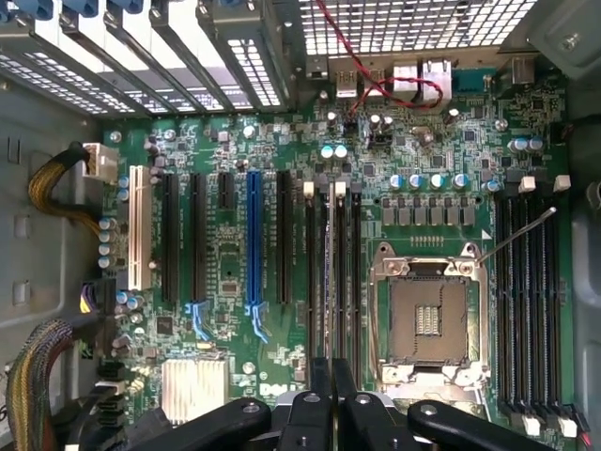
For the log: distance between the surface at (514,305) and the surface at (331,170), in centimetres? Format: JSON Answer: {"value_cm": 15.0}
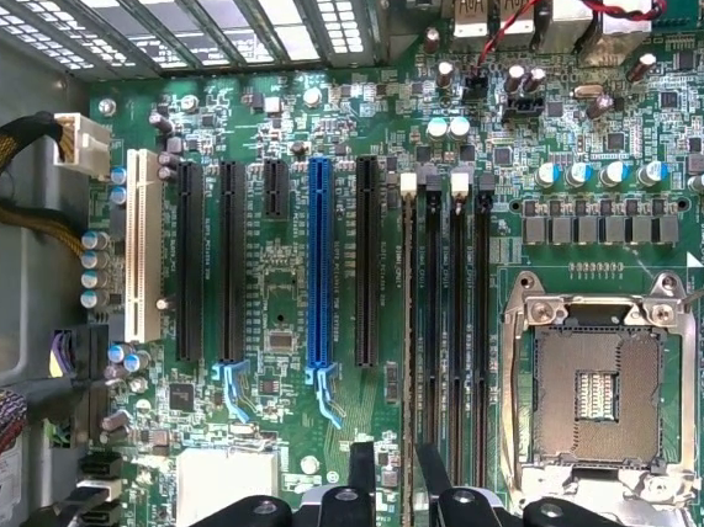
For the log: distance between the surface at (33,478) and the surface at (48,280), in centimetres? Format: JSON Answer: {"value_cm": 9.0}
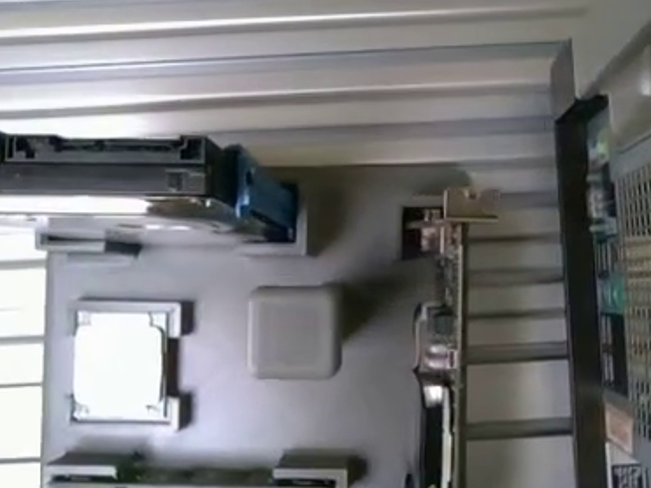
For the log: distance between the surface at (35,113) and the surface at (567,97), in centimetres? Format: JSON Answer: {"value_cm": 27.8}
